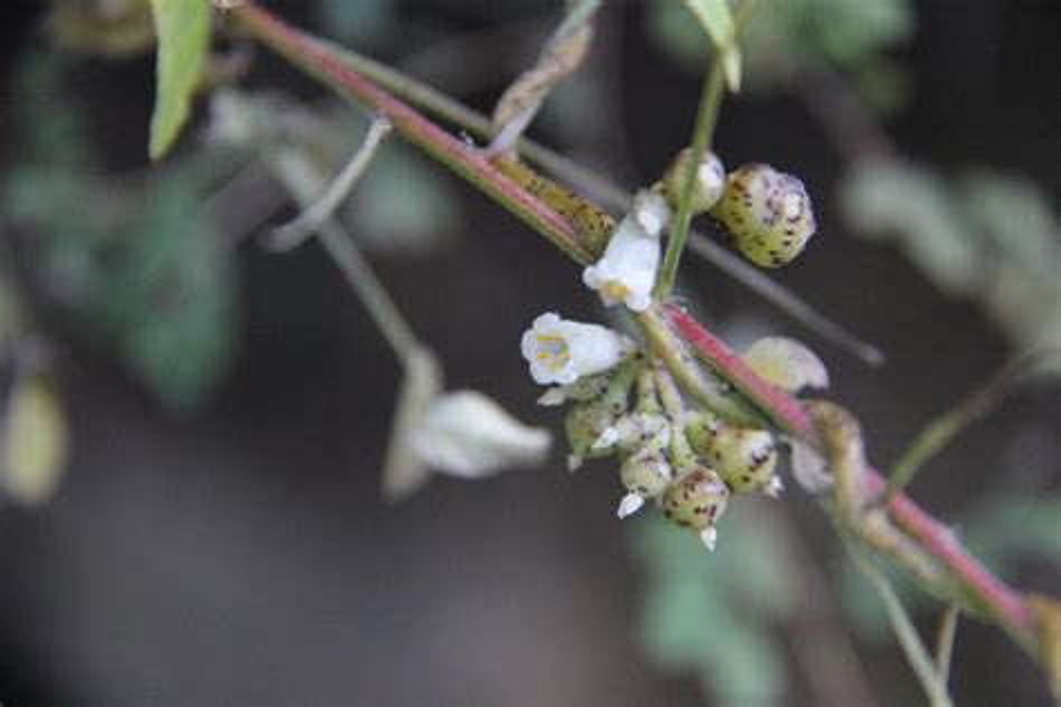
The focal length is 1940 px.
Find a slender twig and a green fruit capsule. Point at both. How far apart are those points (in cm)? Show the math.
Slender twig: pixel (612, 198), depth ≈ 9.4 cm
Green fruit capsule: pixel (766, 215), depth ≈ 7.5 cm
Gap in the image plane ≈ 0.6 cm
Depth gap = 9.4 − 7.5 = 1.9 cm
Straight-line distance = √(gap in the image plane² + depth gap²) = √(0.6² + 1.9²) = 2.0 cm
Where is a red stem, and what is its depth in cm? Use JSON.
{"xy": [898, 506], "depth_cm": 7.1}
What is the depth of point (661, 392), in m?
0.076
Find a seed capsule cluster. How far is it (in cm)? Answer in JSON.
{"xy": [668, 448], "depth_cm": 7.5}
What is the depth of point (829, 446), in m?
0.072
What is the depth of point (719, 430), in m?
0.075
